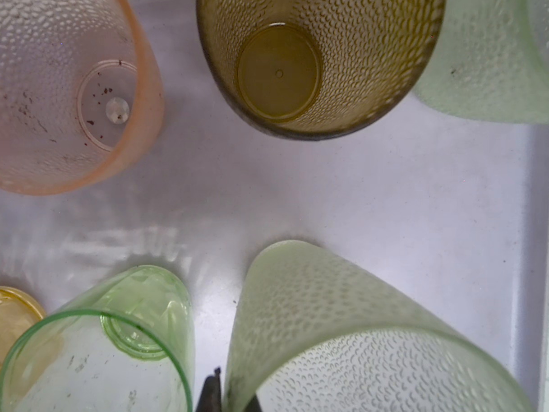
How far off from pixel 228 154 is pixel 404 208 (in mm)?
106

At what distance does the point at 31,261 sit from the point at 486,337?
283mm

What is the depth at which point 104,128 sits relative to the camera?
0.156 metres

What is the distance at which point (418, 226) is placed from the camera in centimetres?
19.3

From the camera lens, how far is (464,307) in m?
0.204

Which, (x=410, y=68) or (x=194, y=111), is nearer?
(x=410, y=68)

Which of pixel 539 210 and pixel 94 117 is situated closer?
pixel 94 117

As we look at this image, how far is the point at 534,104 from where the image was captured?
0.388 ft

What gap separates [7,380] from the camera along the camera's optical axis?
0.318 ft

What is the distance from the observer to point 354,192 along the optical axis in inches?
7.28

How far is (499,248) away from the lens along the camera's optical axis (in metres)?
0.202

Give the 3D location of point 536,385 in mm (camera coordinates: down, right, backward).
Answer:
(102, 155, -211)

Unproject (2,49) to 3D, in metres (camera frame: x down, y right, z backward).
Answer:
(-0.057, -0.105, -0.104)

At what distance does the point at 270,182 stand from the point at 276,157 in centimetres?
1.4

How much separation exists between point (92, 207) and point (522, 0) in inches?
7.76

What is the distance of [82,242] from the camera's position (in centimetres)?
16.7

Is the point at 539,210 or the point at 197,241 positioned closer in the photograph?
the point at 197,241
